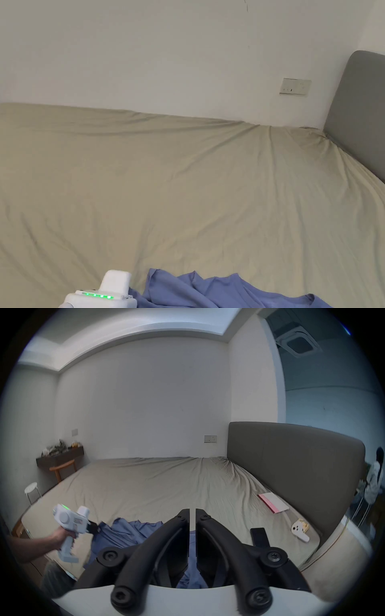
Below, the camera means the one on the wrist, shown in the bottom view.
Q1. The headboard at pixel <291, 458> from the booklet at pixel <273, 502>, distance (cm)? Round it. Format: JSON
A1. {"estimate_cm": 31}

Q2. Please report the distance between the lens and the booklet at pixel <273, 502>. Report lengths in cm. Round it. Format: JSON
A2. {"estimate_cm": 59}

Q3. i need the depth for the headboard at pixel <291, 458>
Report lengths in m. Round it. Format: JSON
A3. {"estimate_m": 0.54}

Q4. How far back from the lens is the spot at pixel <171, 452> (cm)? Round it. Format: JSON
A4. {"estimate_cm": 150}

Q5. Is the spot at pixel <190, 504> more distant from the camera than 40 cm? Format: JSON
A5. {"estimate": true}

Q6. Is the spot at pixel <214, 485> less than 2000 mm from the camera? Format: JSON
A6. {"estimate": true}

